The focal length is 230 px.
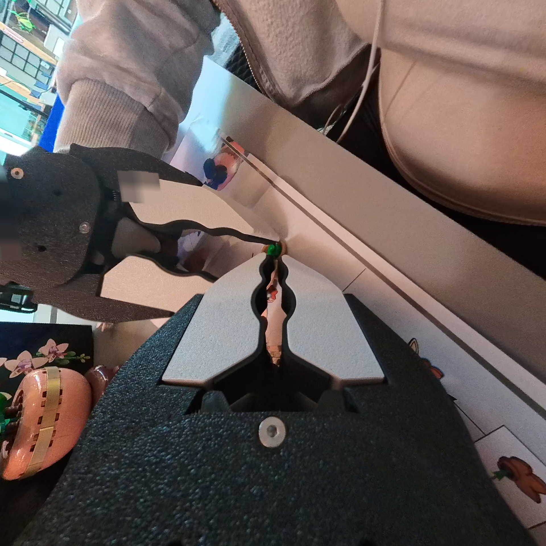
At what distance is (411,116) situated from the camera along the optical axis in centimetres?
17.6

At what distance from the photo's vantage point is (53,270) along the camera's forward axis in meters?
0.119

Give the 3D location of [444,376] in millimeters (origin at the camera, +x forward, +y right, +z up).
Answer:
(88, 66, -40)

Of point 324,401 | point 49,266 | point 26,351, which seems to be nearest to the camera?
point 324,401

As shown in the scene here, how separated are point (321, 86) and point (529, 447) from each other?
0.307 m

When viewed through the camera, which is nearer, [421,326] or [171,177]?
[421,326]

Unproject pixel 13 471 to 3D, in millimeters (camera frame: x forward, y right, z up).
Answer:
(170, -192, -148)

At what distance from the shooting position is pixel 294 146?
0.169 metres

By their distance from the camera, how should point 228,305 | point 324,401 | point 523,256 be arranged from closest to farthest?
1. point 324,401
2. point 228,305
3. point 523,256

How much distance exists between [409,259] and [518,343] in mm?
46

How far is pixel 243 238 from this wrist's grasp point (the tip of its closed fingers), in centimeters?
2.2

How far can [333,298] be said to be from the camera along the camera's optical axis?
0.303ft

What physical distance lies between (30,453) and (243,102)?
34.4 centimetres

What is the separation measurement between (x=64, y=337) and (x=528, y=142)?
1.566 ft

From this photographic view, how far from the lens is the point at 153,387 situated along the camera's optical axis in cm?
6.3

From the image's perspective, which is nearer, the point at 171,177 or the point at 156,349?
the point at 156,349

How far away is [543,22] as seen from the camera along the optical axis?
7.2 cm

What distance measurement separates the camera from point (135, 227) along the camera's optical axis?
141 mm

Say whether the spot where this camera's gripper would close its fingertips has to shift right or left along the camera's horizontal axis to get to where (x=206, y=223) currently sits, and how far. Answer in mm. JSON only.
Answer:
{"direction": "left", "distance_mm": 39}

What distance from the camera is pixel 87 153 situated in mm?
127

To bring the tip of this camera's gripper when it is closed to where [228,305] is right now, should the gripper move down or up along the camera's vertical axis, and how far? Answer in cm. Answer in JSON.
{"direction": "down", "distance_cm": 2.2}

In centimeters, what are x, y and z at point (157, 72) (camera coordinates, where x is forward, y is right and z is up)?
(18.7, -9.4, 16.3)

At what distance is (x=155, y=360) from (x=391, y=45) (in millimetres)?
197

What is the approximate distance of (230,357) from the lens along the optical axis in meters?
0.070

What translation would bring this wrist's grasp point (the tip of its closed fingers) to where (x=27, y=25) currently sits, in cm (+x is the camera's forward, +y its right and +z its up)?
(361.0, -402.9, 405.2)

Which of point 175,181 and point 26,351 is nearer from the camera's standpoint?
point 175,181

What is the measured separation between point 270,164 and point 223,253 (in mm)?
80
